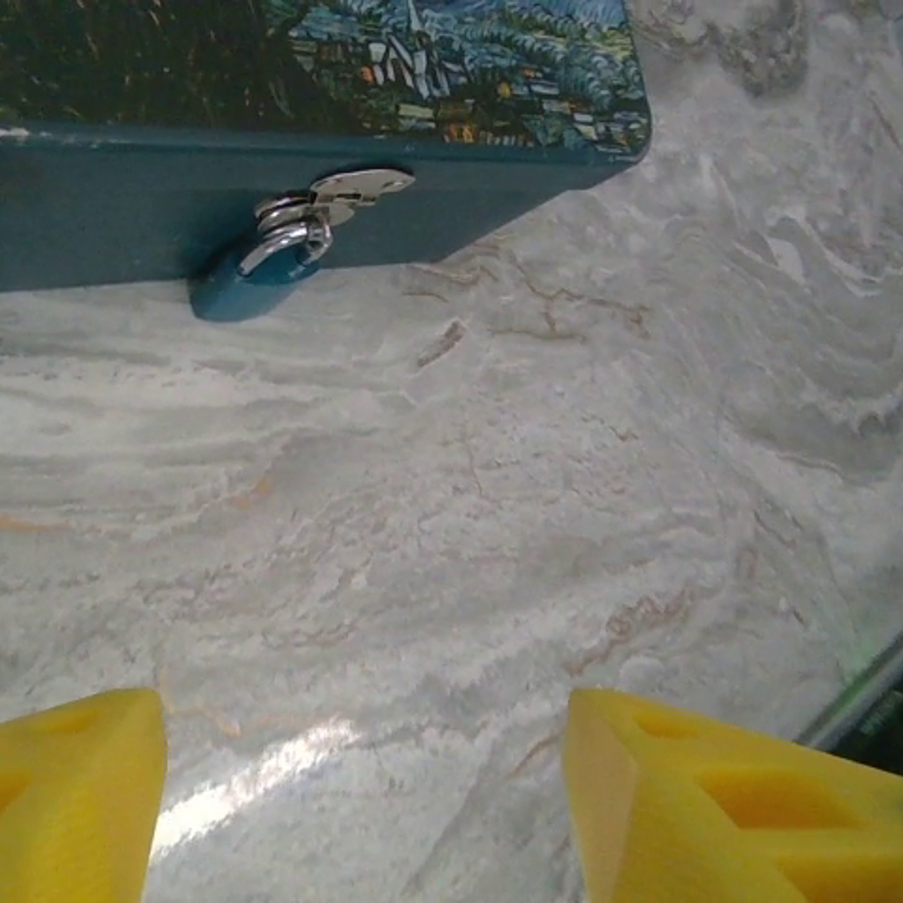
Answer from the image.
**You're looking through the wrist camera. How would you move to aim straight at the Starry Night tin box at [81, 198]? Tell me briefly.**
Adjust 4.8 cm to the left and 5.7 cm up.

**What depth does the camera see the padlock at [254, 279] at? Tell me briefly.**
Depth: 17.2 cm.

**Tell me the horizontal and vertical moves to align the end effector with the padlock at [254, 279]. Tell me briefly.**
That's 2.6 cm to the left and 3.4 cm up.

**how far ahead along the gripper direction is the Starry Night tin box at [81, 198]
Tell me briefly.**
6.1 cm in the pointing direction.

